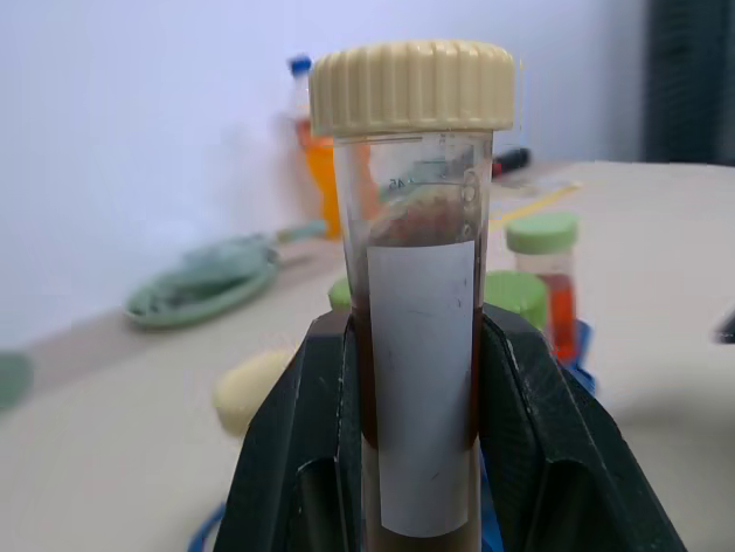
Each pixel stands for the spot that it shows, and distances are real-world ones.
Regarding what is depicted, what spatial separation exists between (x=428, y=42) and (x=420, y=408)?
0.06 metres

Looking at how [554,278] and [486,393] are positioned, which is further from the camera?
[554,278]

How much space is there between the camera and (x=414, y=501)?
8.4 cm

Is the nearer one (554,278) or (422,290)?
(422,290)

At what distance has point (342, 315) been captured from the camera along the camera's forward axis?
89 mm

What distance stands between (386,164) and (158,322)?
0.51m

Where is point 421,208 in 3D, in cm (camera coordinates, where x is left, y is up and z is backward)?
(-0.8, 1.0, -7.0)

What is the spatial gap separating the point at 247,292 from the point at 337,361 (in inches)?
18.67

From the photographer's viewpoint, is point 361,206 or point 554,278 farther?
point 554,278

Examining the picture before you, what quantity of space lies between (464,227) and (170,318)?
50.2cm

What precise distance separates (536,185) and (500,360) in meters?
0.68

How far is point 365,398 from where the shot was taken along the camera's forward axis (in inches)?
3.28

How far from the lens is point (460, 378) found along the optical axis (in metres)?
0.08

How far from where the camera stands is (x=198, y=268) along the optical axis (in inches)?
22.12

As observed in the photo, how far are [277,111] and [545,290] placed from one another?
1.954 feet

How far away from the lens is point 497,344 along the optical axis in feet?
0.25

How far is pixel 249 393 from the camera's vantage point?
151 mm

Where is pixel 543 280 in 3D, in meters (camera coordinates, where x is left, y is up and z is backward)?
(-0.089, -0.002, -0.231)

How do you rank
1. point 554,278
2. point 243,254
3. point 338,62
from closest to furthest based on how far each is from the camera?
point 338,62 → point 554,278 → point 243,254

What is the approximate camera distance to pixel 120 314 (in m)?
0.60

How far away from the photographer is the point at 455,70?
6.1 cm

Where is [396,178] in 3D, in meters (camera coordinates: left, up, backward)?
(-0.004, 0.015, -0.069)

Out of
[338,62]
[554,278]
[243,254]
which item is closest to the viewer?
[338,62]
